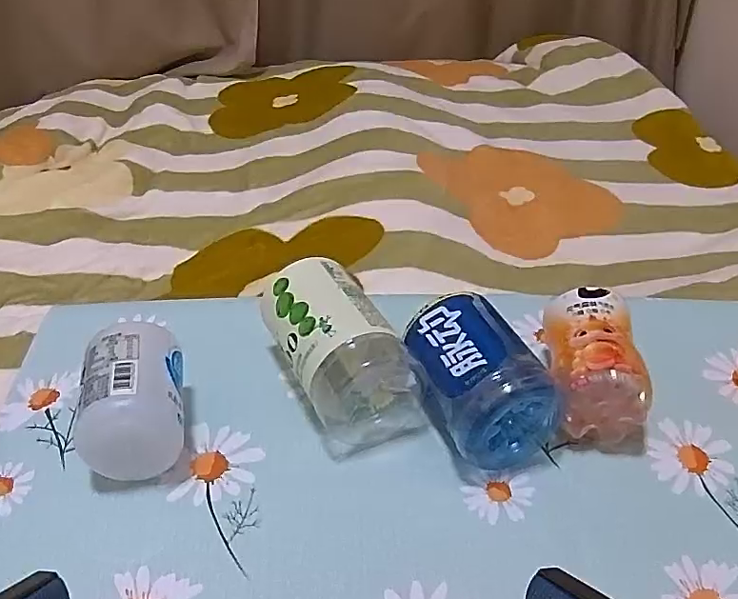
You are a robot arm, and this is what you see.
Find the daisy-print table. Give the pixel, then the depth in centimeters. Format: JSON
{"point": [360, 547], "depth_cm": 34.3}
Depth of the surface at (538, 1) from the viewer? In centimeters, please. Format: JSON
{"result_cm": 153.4}
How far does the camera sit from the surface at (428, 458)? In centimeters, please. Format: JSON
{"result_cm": 39.1}
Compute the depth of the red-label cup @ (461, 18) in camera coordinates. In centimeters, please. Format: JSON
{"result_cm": null}
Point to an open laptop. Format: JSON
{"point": null}
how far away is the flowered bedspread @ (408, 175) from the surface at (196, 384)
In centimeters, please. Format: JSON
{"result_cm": 57.5}
